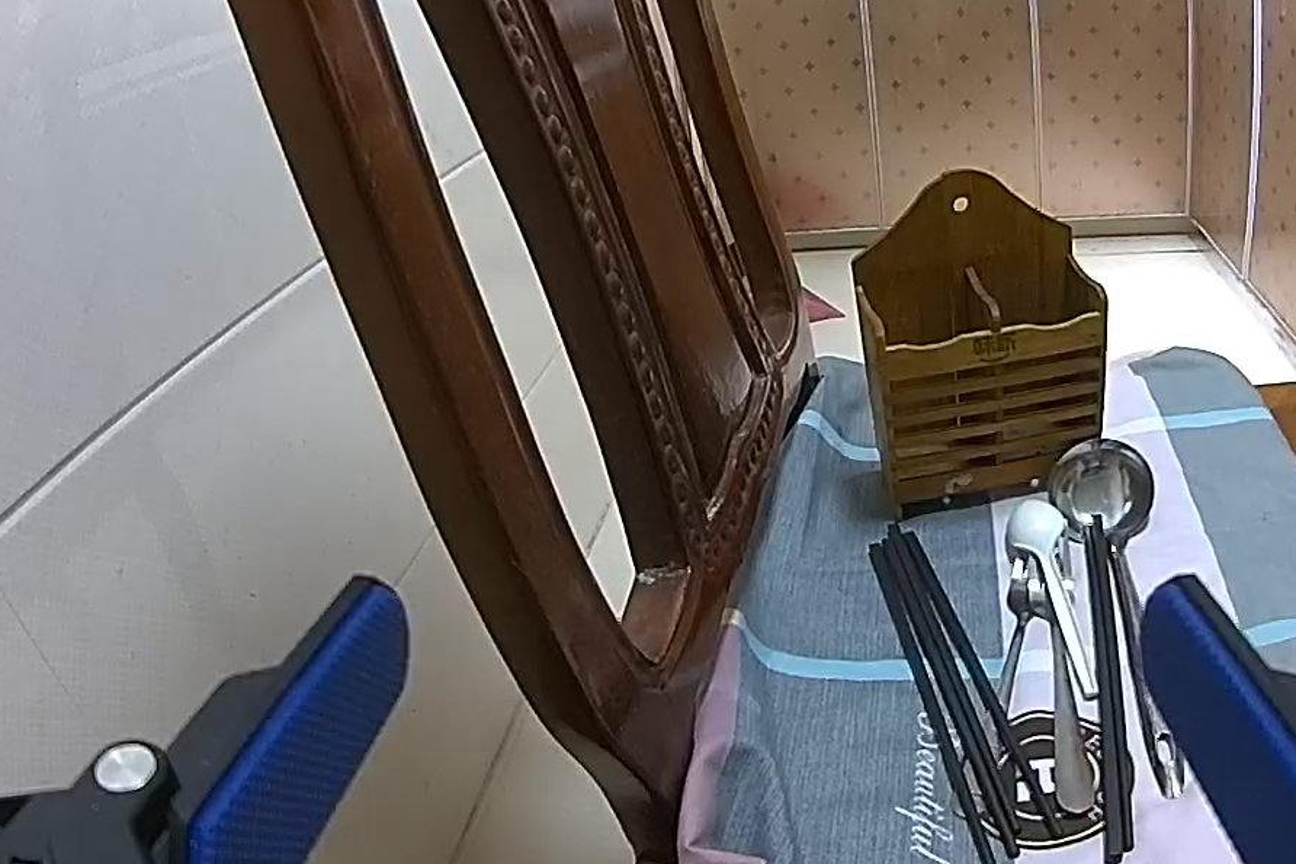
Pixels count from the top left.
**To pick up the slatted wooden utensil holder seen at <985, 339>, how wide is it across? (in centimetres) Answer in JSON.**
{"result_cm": 14}

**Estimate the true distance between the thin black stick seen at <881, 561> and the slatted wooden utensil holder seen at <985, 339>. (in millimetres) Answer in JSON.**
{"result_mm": 145}

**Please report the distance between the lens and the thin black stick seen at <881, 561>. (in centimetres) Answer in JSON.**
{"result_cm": 52}

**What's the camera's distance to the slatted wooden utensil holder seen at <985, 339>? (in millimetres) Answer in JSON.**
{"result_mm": 498}

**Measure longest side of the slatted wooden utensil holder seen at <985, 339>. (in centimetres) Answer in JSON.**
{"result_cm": 20}

